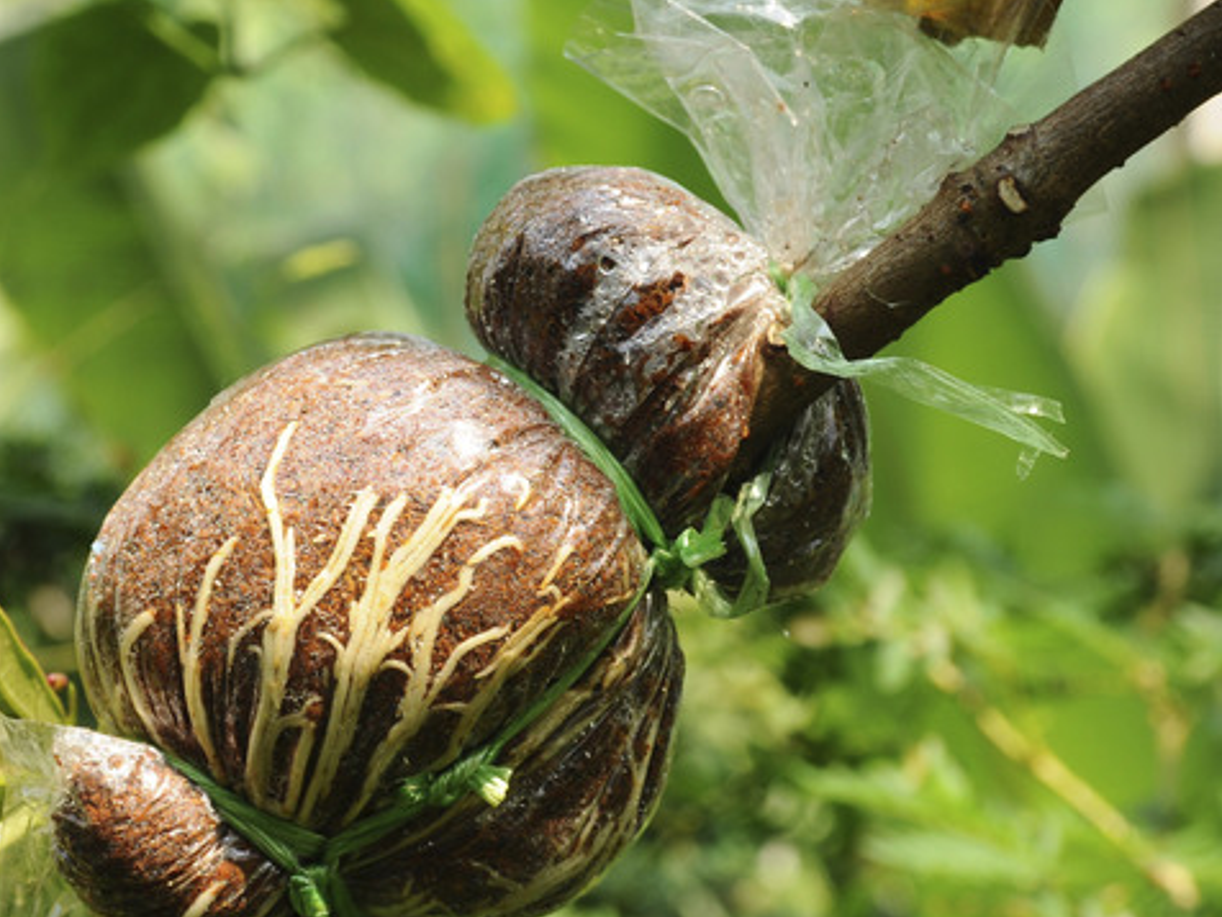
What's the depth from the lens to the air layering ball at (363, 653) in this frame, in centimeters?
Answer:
It's 33.6 cm away.
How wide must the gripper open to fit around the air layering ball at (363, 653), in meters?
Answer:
It measures about 0.082 m.
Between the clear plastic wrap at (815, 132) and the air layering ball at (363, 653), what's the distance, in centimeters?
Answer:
10.7 cm or so.
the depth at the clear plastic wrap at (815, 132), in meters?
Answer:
The clear plastic wrap at (815, 132) sits about 0.377 m away.
